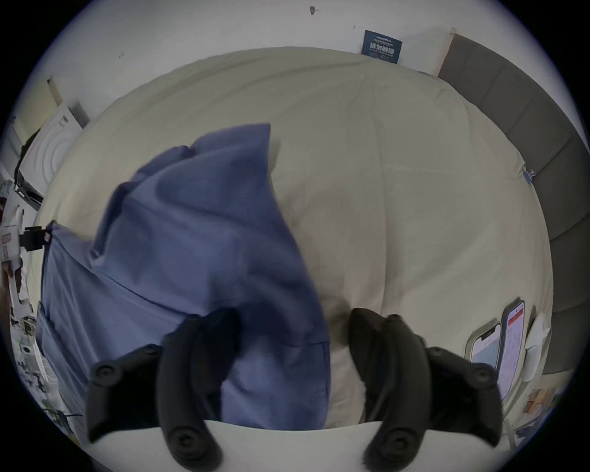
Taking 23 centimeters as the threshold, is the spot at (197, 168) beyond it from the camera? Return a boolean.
False
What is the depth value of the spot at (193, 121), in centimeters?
15.5 centimeters from the camera.
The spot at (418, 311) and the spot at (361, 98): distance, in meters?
Approximately 0.245 meters.
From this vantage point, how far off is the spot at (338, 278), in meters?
Roughly 0.101 meters.
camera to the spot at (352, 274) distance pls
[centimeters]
Somewhere near 10.2 centimeters.
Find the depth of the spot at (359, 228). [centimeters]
Estimated at 11.1 centimeters.
